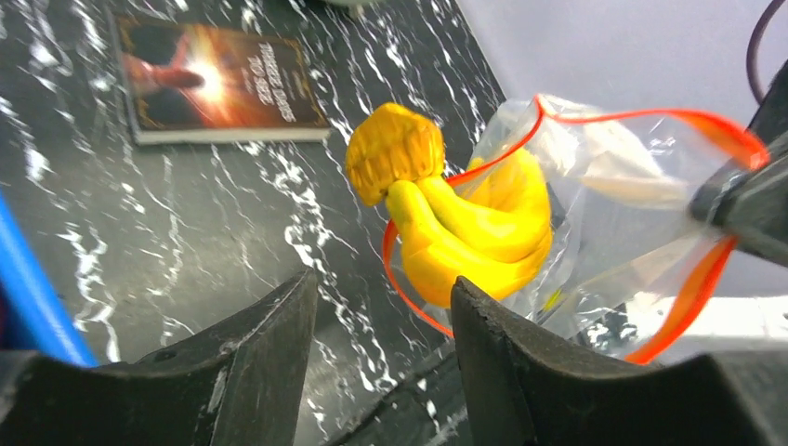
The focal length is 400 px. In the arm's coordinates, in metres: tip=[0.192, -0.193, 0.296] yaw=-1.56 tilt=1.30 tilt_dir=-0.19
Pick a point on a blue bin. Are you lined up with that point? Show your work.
Blue bin: pixel (39, 327)
Spot straight below the gripper: (211, 337)
Error right in the picture ≈ -0.113 m
Error up in the picture ≈ -0.011 m (measured in the arm's xy plane; from this camera angle, the point appears above the landing spot)
Picture right, in the arm's axes = (cos(yaw), sin(yaw)) = (cos(-1.56), sin(-1.56)) = (0.011, -1.000)
Picture up, in the arm's axes = (-sin(yaw), cos(yaw)) = (1.000, 0.011)
Move = error right × picture right + error up × picture up = -0.113 × (0.011, -1.000) + (-0.011) × (1.000, 0.011) = (-0.012, 0.113) m
Target = tip + move = (0.192, -0.193) + (-0.012, 0.113) = (0.180, -0.080) m
Distance to move = √((-0.012)² + 0.113²) = 0.114 m
Lined up (within 0.02 m)? 0.114 ≥ 0.02, so no
